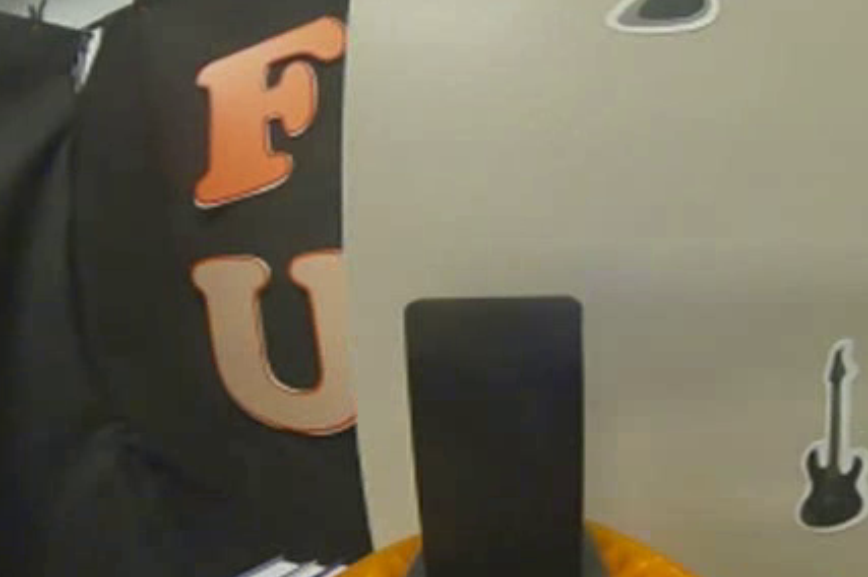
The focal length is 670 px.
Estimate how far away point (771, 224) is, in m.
0.17
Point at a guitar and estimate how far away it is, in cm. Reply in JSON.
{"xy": [834, 441], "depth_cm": 17.1}
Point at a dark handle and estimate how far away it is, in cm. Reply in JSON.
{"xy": [497, 490], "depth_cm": 12.6}
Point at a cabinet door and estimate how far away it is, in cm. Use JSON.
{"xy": [814, 226], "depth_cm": 16.6}
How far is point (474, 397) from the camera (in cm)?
12.5
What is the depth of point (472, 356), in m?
0.12
